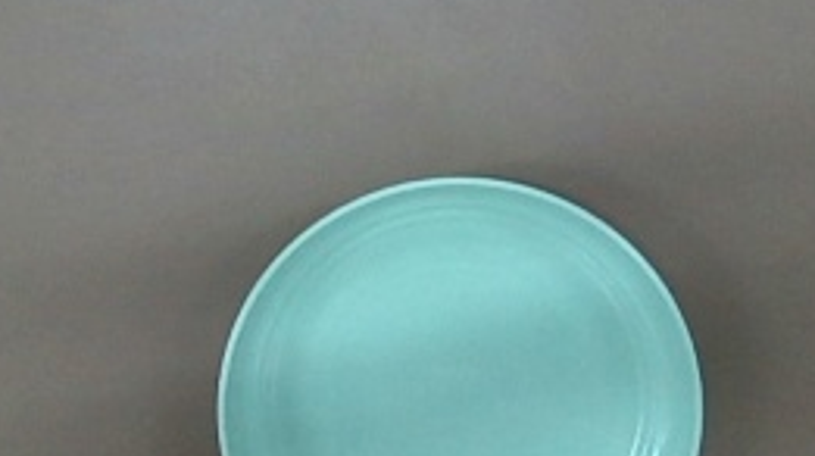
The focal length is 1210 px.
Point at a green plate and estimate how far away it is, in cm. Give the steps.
Pixel: (463, 388)
Edge pixels: (220, 410), (701, 410)
Size in the image = 701 − 220 = 481 px
Physical size ≈ 19.8 cm
Distance = focal length × physical size / size in the image = 1210 × 19.8 / 481 = 49.8 cm
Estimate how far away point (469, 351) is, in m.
0.514
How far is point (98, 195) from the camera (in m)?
0.516
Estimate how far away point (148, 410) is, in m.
0.525
